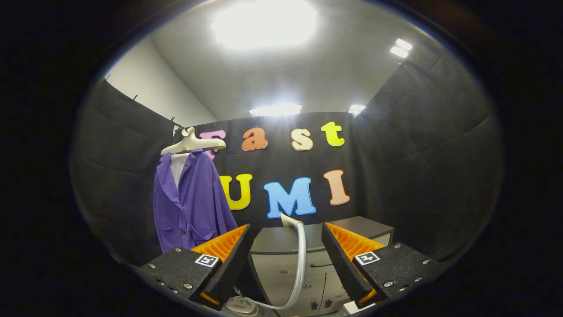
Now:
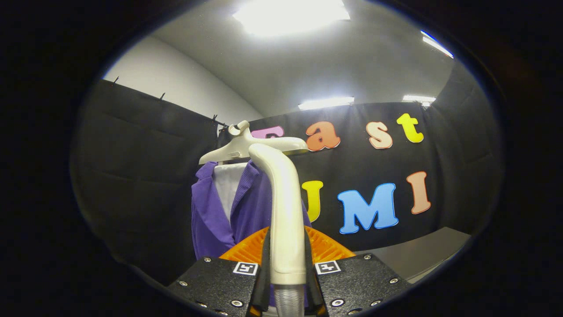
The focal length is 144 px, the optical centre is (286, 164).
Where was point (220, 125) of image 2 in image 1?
[176, 126]
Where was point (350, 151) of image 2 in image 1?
[275, 151]
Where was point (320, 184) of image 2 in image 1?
[250, 176]
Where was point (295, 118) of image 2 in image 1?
[236, 124]
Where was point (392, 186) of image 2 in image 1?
[308, 180]
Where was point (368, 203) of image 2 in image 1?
[288, 193]
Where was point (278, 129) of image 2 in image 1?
[221, 132]
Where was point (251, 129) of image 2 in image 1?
[198, 132]
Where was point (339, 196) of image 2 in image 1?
[265, 186]
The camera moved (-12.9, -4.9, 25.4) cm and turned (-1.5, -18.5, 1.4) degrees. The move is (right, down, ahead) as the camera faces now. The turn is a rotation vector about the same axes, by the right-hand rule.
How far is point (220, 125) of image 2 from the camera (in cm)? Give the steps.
Same point in image 1: (176, 126)
Lens distortion: too large to triangulate
Estimated depth ≈ 136.5 cm
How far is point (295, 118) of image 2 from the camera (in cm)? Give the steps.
Same point in image 1: (236, 124)
Lens distortion: too large to triangulate
Estimated depth ≈ 108.1 cm
